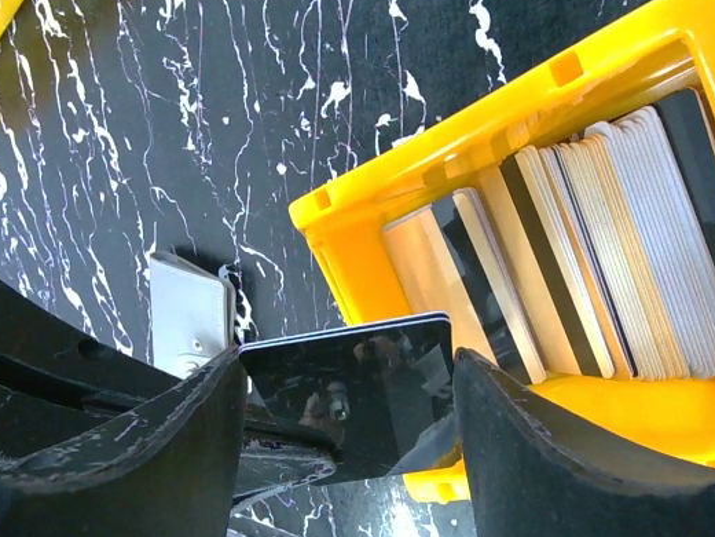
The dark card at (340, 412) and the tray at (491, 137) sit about 91 millimeters from each other.
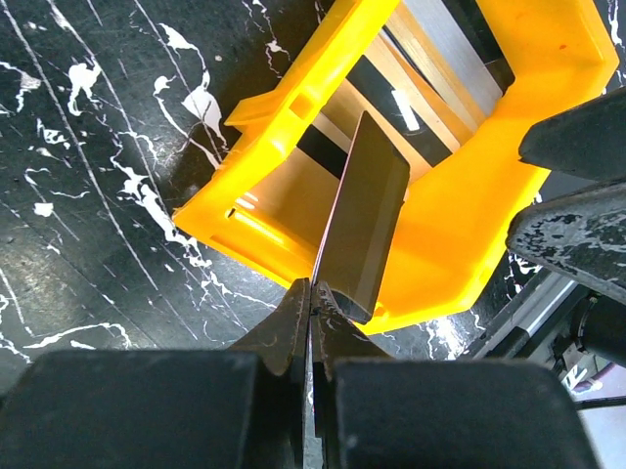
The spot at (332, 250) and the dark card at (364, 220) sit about 23 millimeters from each other.
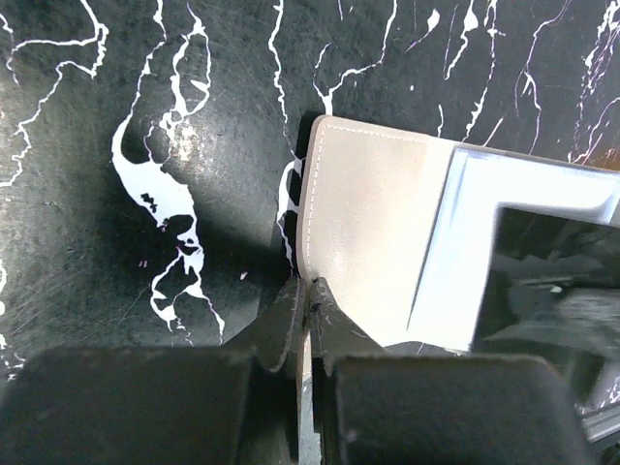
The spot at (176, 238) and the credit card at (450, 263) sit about 123 millimeters from each other.
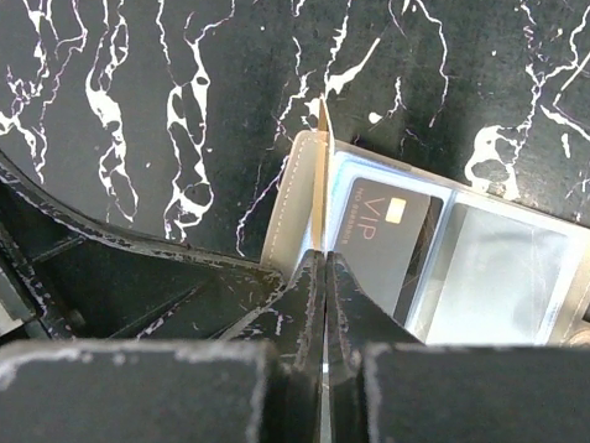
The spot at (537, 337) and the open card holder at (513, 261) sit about 37 millimeters from each other.
